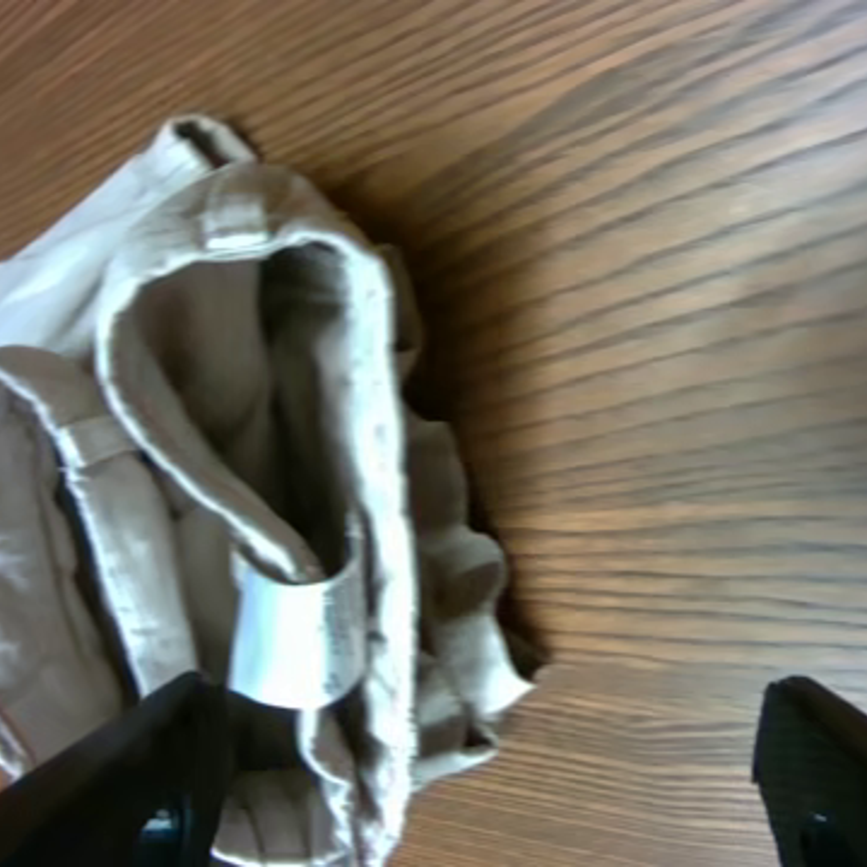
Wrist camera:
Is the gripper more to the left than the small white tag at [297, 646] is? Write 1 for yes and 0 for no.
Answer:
0
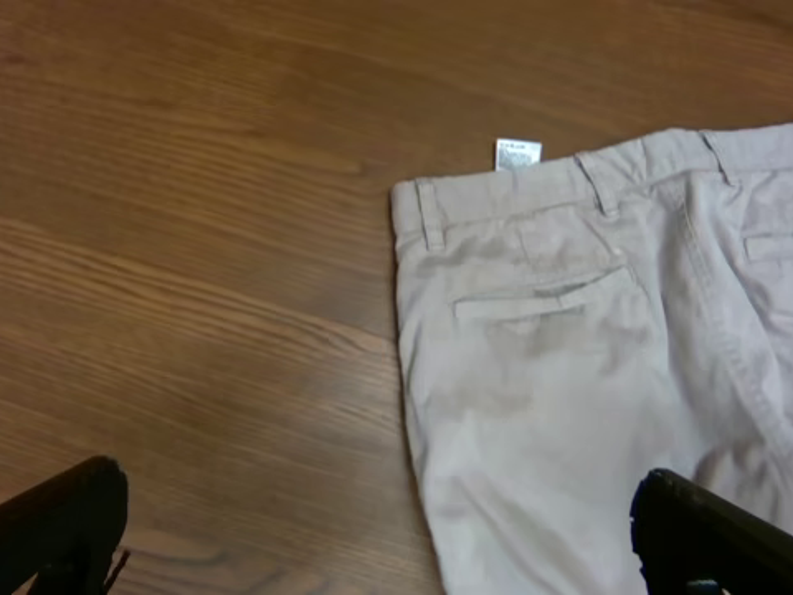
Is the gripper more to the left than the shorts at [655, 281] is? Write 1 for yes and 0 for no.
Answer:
1
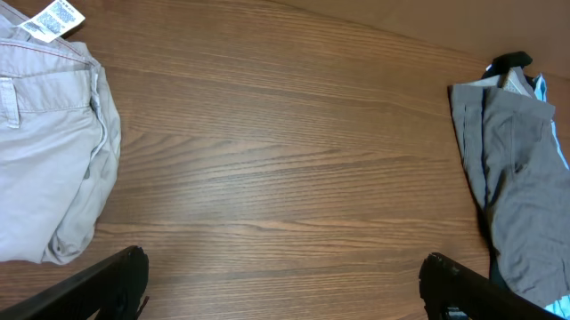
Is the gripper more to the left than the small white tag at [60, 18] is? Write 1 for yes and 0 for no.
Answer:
0
